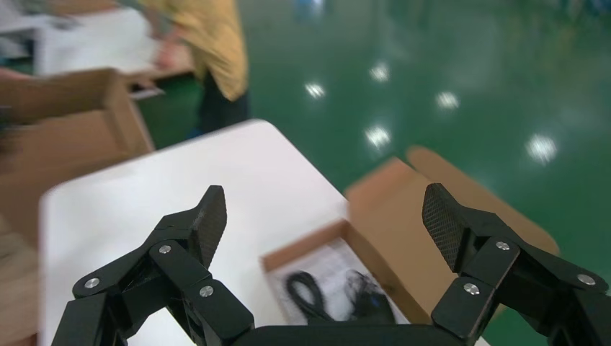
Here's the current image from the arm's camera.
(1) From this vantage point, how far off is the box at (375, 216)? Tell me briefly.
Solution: Depth: 21.9 inches.
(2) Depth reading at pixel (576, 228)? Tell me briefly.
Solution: 62.7 inches or so.
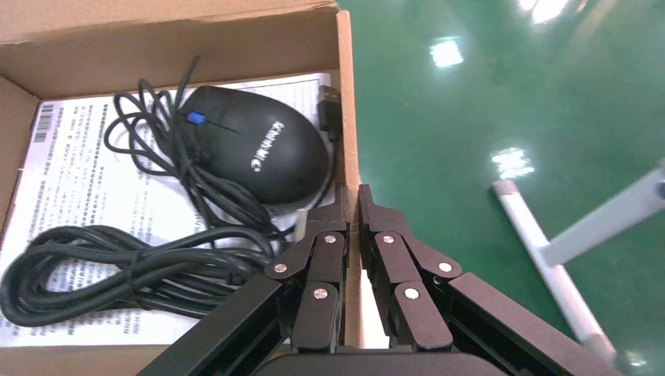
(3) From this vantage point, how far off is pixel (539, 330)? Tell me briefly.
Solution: Depth: 3.0 inches.
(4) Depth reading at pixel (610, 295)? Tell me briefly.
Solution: 31.4 inches or so.
